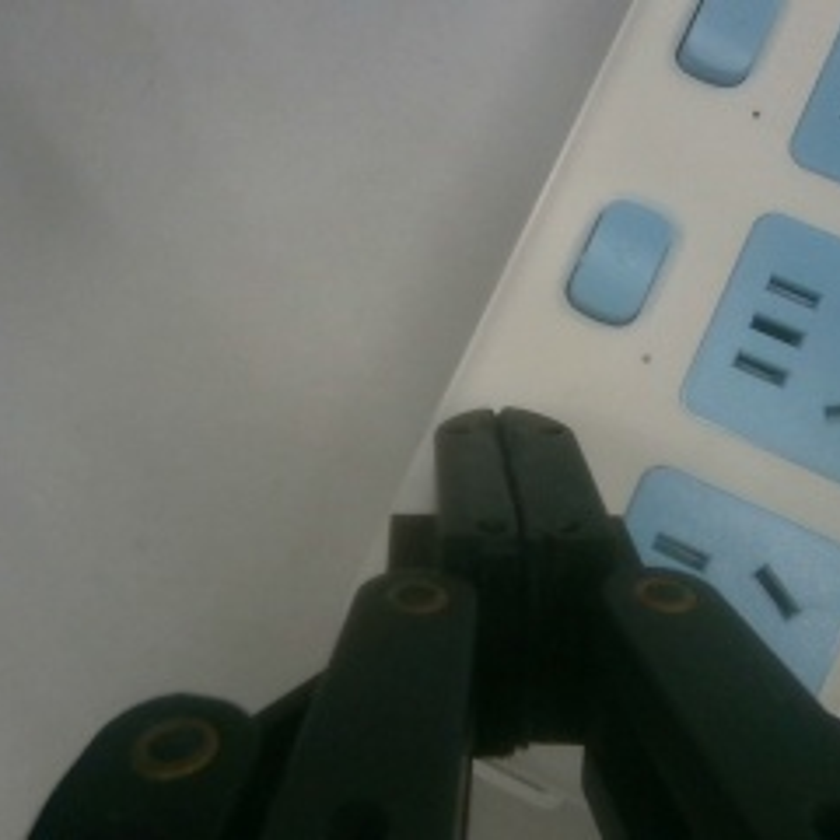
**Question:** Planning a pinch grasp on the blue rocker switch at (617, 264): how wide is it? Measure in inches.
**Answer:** approx. 0.4 in

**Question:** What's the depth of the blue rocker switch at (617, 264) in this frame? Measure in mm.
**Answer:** approx. 113 mm

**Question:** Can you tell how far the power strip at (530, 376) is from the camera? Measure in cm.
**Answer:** approx. 11.4 cm

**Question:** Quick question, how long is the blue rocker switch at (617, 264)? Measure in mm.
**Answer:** approx. 18 mm

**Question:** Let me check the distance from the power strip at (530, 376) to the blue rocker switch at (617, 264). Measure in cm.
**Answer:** approx. 2.1 cm

